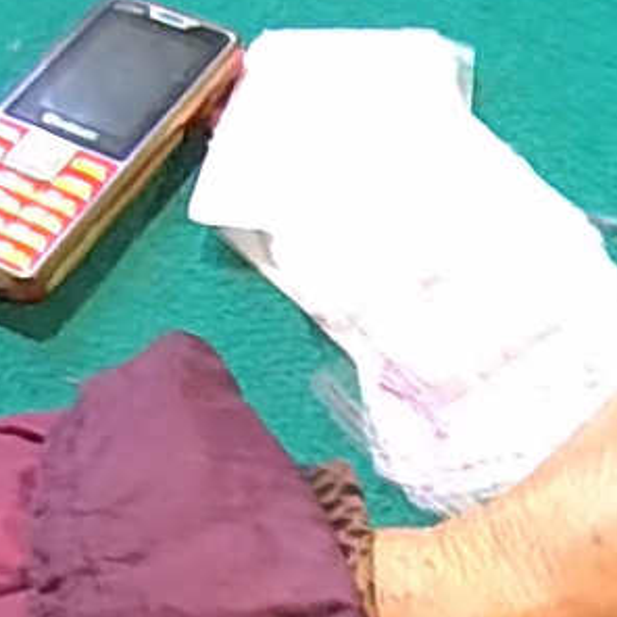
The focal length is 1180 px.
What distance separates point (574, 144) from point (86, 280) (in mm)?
169

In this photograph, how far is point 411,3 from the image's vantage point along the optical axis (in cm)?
44.8

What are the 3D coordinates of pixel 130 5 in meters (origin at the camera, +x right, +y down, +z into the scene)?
(-0.064, -0.108, 0.415)

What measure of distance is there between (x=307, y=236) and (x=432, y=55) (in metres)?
0.092

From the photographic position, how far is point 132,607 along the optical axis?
0.718ft

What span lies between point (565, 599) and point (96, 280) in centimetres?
20.0

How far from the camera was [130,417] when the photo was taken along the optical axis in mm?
246

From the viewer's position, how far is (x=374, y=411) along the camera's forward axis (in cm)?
33.4

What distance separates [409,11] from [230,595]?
28.6 centimetres

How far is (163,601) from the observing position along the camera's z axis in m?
0.218

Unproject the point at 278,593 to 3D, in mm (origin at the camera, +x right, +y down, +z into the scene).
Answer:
(-6, 52, 218)

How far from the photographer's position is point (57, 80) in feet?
1.268

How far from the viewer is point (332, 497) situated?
253 millimetres

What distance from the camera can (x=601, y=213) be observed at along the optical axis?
1.245 ft

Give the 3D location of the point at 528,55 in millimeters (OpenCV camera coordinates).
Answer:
(80, -92, 426)

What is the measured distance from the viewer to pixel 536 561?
8.50 inches
